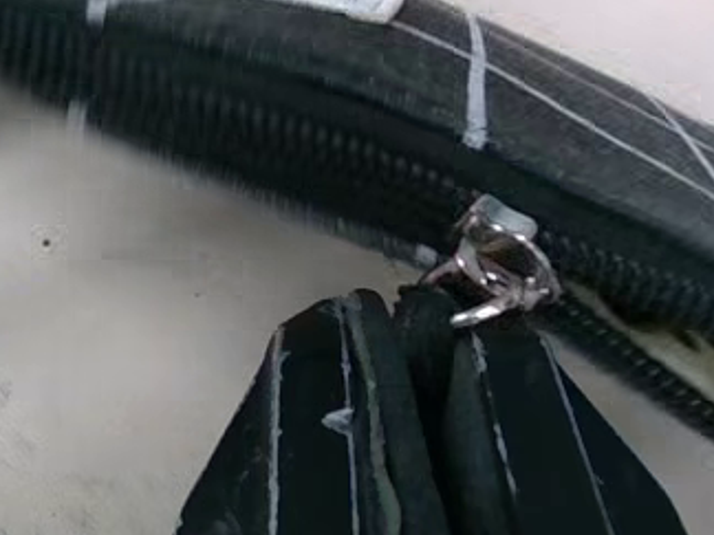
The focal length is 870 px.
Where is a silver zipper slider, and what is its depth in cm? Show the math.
Pixel: (501, 258)
Opposite edges: (429, 283), (533, 242)
Size in the image = sqrt((533 - 429)**2 + (283 - 242)**2) = 112 px
Physical size ~ 1.1 cm
Distance = focal length * physical size / size in the image = 870 * 1.1 / 112 = 8.5 cm
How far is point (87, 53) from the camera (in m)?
0.075
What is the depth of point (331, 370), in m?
0.075
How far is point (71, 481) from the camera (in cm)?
14.1
